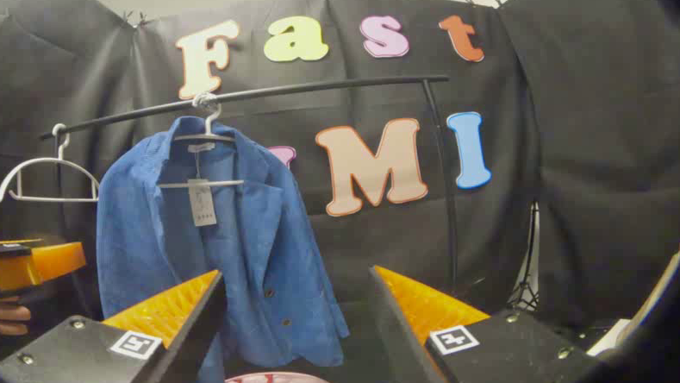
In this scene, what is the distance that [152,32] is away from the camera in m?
0.769

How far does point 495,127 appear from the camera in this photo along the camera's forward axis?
96.6 centimetres

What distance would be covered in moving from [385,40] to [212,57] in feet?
2.197

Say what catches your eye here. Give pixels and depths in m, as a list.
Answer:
- jacket [223, 238]: 0.459 m

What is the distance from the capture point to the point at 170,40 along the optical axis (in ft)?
2.566

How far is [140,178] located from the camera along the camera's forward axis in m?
0.311

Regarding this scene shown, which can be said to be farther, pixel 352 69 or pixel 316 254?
pixel 352 69

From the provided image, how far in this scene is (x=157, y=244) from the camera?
0.319 m

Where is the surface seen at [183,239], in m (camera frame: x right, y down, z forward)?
(-0.238, 0.092, 0.374)

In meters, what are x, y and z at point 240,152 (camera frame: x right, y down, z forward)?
(-0.178, -0.079, 0.470)

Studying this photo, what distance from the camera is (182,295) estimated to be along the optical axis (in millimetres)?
108

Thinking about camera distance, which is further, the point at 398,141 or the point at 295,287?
the point at 398,141

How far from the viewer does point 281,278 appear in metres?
0.542

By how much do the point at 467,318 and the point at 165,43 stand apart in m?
1.233

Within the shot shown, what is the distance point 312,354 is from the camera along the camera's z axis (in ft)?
1.952

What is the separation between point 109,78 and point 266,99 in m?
0.605

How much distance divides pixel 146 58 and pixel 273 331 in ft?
3.793

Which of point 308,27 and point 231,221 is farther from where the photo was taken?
point 308,27
